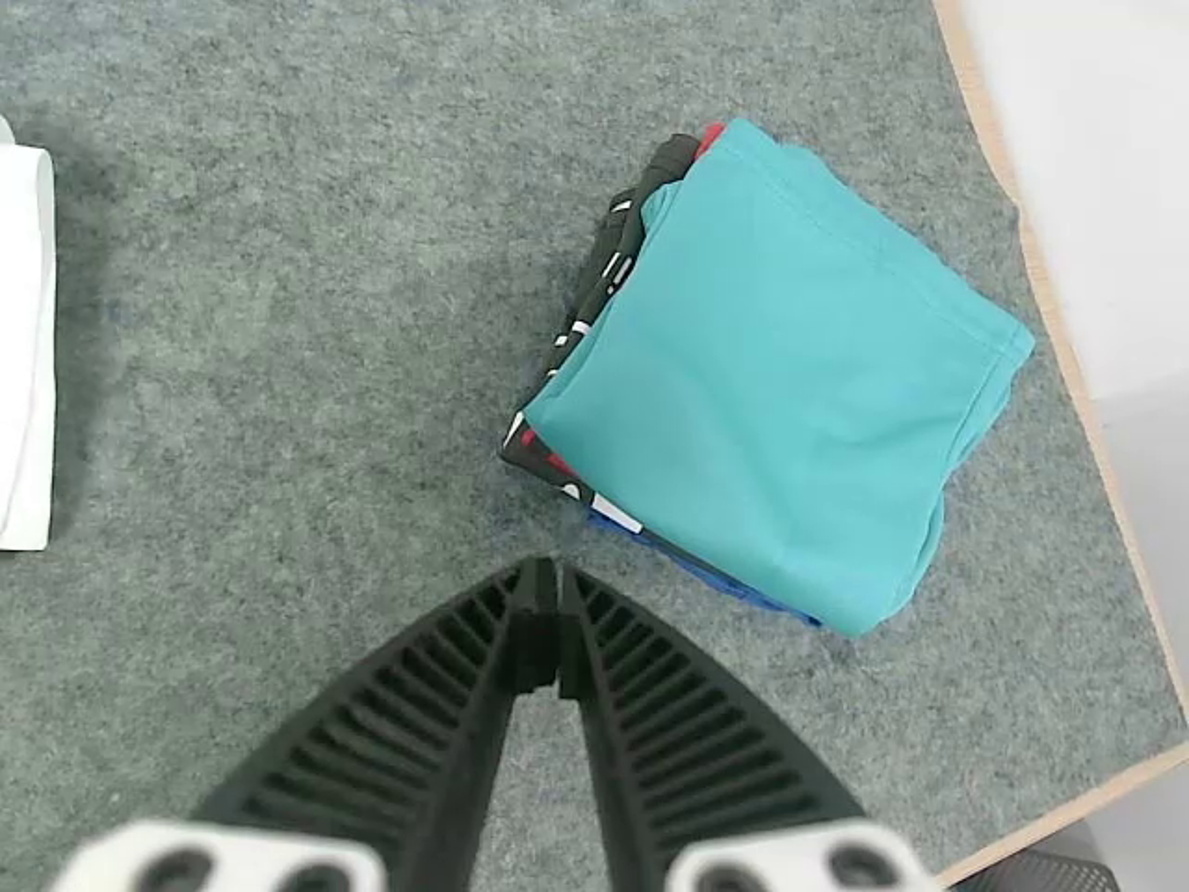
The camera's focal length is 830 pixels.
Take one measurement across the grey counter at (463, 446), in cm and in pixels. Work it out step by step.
Real size ≈ 48.0 cm
Endpoints: (58, 446), (1087, 446)
Size in pixels = 1087 - 58 = 1029 px
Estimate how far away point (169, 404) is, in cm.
29.4
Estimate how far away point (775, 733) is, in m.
0.094
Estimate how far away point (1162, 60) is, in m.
0.410
